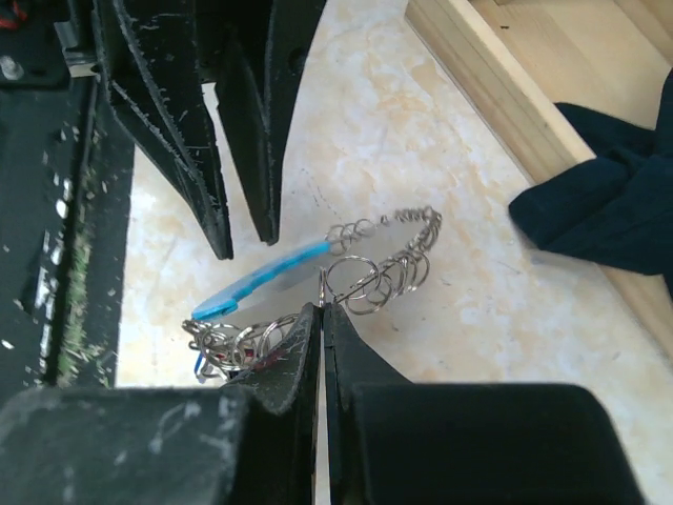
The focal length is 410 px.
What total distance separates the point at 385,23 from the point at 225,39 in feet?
0.91

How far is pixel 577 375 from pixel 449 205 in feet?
0.52

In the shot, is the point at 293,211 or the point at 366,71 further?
the point at 366,71

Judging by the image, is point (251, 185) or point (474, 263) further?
point (474, 263)

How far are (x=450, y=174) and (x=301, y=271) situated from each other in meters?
0.15

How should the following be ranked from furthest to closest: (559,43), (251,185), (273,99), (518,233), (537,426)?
(559,43)
(518,233)
(251,185)
(273,99)
(537,426)

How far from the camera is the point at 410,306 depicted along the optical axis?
0.30m

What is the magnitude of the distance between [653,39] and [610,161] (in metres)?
0.23

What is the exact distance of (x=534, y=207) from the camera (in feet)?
1.01

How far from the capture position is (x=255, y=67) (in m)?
0.14

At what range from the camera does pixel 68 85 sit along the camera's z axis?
315 mm

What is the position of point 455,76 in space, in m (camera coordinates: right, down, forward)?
(0.106, -0.160, 0.365)

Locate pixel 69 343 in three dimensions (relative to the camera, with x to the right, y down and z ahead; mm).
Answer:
(-180, 59, 276)

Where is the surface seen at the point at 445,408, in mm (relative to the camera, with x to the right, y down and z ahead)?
(10, 13, 36)

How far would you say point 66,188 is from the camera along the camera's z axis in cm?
29.2

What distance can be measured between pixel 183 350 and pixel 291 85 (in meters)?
0.20

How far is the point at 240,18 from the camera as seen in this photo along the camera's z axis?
142 mm

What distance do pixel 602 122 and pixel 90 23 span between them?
0.39 meters

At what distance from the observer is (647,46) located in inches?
16.15

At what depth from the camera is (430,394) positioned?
36 millimetres

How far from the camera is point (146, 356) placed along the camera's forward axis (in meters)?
0.27

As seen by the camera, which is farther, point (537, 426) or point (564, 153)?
point (564, 153)

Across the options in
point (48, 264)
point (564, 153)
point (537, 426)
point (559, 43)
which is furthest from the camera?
point (559, 43)
